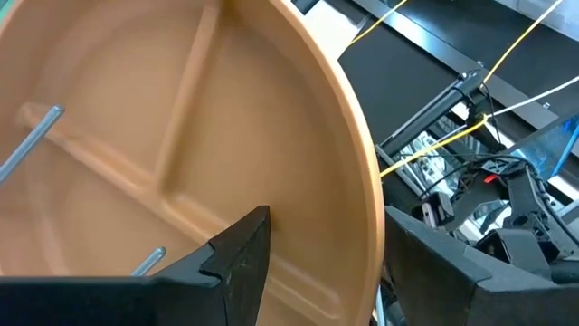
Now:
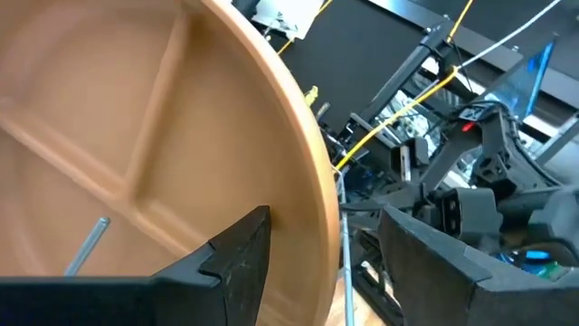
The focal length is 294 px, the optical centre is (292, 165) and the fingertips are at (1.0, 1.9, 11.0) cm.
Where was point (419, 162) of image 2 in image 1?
[445, 215]
